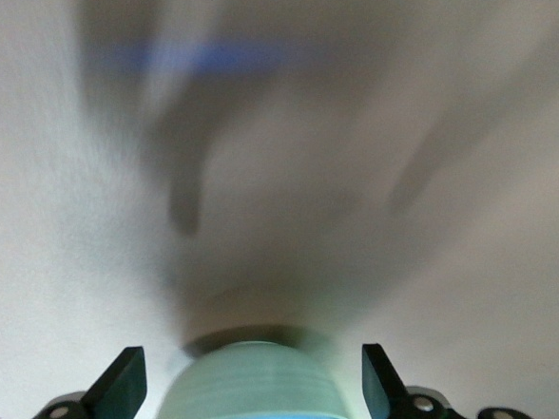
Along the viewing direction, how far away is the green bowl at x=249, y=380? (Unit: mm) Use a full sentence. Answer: From where the picture was taken, the green bowl at x=249, y=380 is about 214 mm away.
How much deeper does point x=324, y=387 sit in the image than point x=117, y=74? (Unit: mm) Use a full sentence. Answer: Measured from the camera, point x=324, y=387 sits behind point x=117, y=74 by 118 mm.
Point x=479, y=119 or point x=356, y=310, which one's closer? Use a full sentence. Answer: Point x=356, y=310 and point x=479, y=119 differ in depth, and the closer of them is point x=479, y=119.
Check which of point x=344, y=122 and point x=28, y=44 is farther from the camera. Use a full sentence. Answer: Between point x=344, y=122 and point x=28, y=44, the more distant from the lens is point x=344, y=122.
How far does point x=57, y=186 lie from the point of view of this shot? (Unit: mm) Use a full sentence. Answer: The distance from the camera to point x=57, y=186 is 145 mm.
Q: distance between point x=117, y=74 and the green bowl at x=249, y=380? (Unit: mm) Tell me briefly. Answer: Straight-line distance, point x=117, y=74 to the green bowl at x=249, y=380: 177 mm.
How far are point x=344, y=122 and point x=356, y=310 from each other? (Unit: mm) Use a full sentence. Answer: The real-world distance between point x=344, y=122 and point x=356, y=310 is approximately 153 mm.
